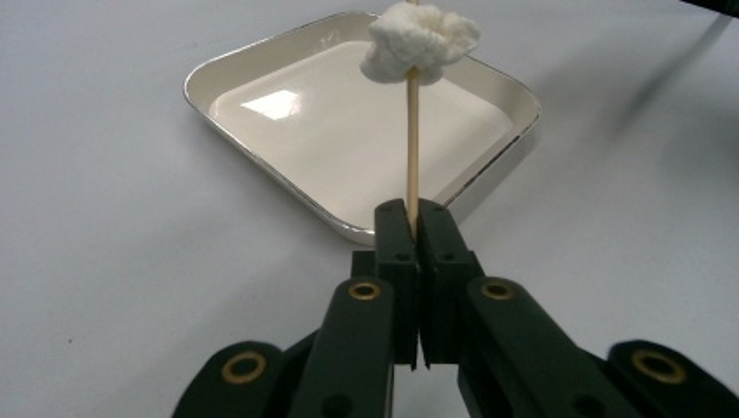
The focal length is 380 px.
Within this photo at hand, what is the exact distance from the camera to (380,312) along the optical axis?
0.214ft

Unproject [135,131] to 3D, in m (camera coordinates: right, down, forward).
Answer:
(-0.120, -0.040, 0.191)

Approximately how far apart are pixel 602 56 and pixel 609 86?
1.84 inches

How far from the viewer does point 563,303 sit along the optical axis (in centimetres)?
15.2

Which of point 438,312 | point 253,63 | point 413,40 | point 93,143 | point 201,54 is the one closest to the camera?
point 438,312

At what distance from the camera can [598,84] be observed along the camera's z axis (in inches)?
10.54

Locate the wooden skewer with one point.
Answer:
(412, 140)

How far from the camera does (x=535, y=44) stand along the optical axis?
0.30m

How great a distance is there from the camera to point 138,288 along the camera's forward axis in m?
0.14

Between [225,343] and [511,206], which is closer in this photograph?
[225,343]

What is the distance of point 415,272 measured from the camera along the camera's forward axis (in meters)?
0.08

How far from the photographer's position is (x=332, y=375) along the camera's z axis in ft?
0.17

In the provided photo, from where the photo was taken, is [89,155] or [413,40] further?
[89,155]

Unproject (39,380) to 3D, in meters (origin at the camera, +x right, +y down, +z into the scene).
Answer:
(-0.102, 0.053, 0.116)

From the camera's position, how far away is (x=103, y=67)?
0.22m

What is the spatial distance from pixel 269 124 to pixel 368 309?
0.16 meters

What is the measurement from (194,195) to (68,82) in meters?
0.12

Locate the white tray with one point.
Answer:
[262,166]

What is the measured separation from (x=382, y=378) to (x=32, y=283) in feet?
0.49
